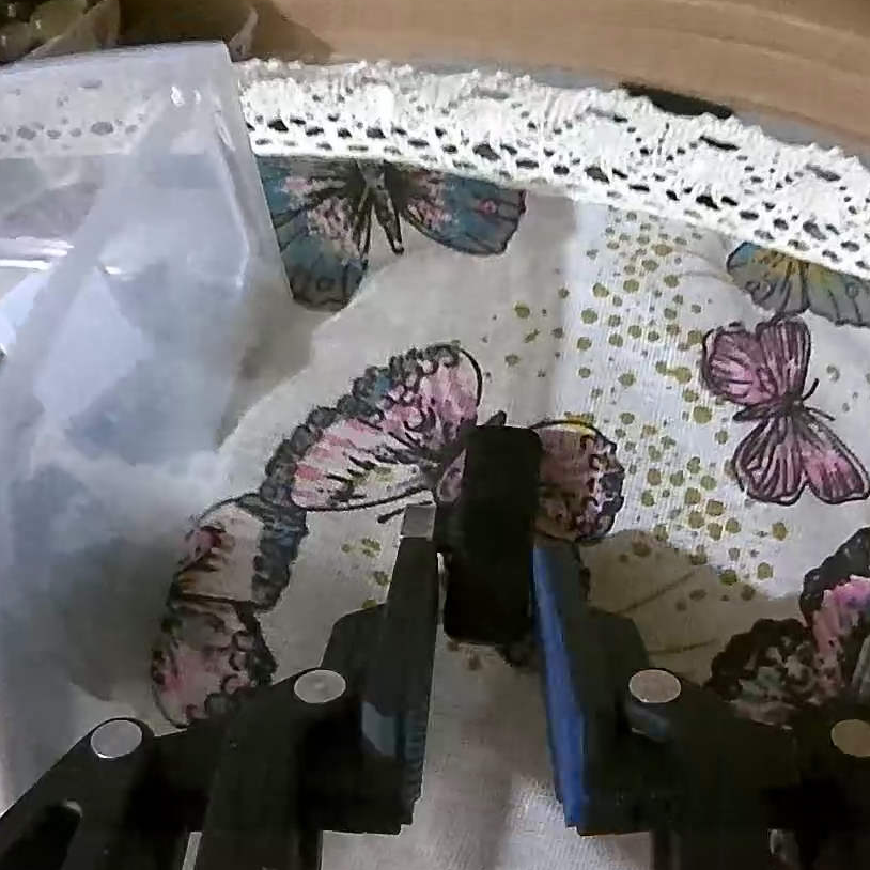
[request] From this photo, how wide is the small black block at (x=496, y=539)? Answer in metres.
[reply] Around 0.018 m, I'd say.
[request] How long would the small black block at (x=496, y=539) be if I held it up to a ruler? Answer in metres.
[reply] around 0.046 m
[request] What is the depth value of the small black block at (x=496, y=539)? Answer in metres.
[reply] 0.126 m.
